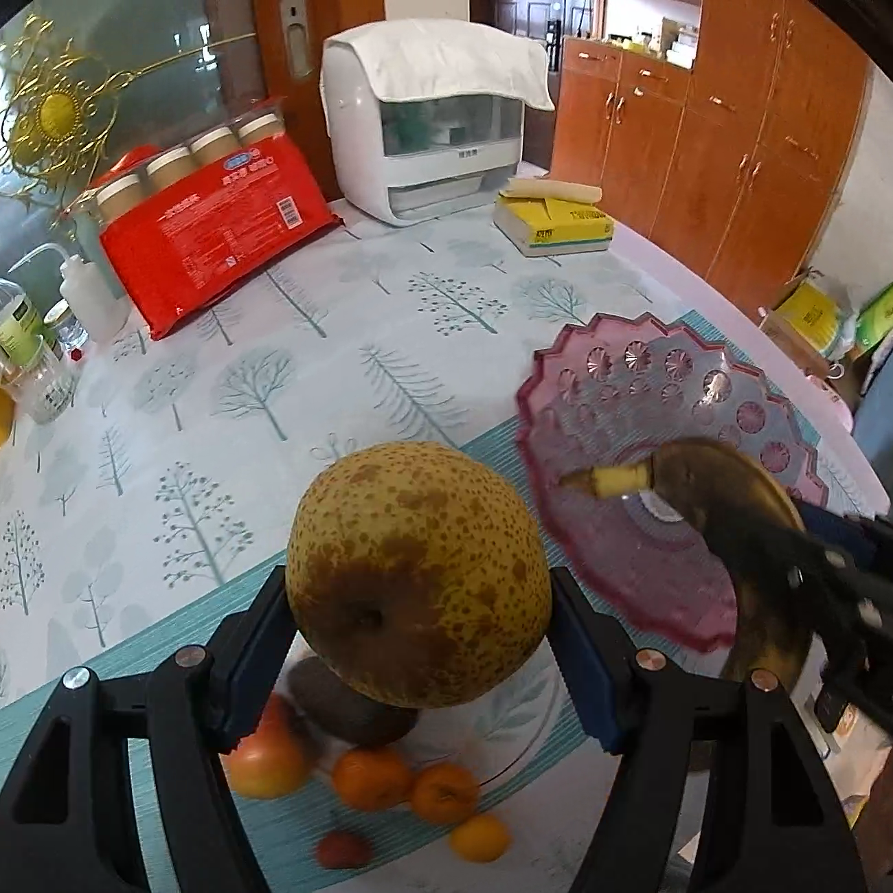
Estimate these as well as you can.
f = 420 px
(1) If I poke the left side of the red package located at 211,227, as seen in the image, does it move closer to the speckled yellow-brown pear located at 417,576?
Solution: yes
(2) If you flipped this picture across its vertical axis, on which side of the red package located at 211,227 would the dark avocado located at 349,714 be: right or left?
Solution: left
(3) Cutting the print down the middle and keeping only the right piece, would you still have most of the banana located at 713,494?
Solution: yes
(4) If you average the pixel positions of the white appliance located at 432,137 and the apple located at 267,755, is the result to the right or left of the white appliance located at 432,137?
Solution: left
(5) Looking at this photo, which side of the banana located at 713,494 holds the apple located at 267,755, left or right?
Solution: left
(6) Suppose the speckled yellow-brown pear located at 417,576 stays put and the yellow tissue pack located at 556,220 gets nudged away from it. Seen from the camera, does the yellow tissue pack located at 556,220 slide right or left?
Solution: right
